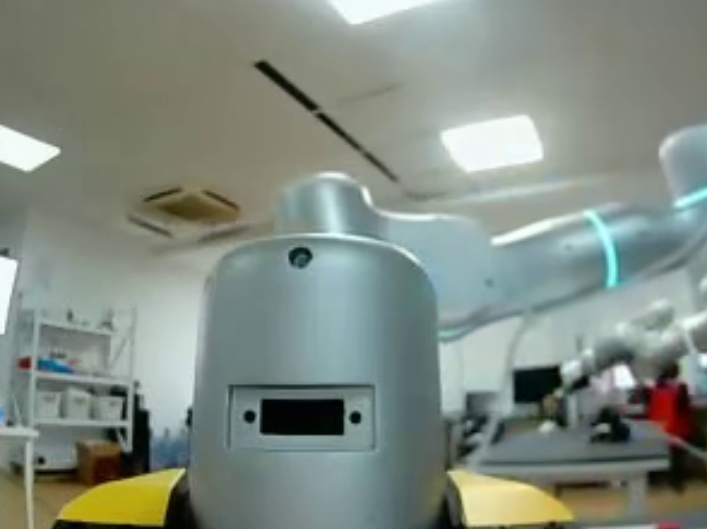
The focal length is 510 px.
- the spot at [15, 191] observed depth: 3.84 metres
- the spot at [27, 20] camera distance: 1.97 metres
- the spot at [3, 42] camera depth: 2.08 metres
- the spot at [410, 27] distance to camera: 2.32 metres
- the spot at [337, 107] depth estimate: 3.02 metres
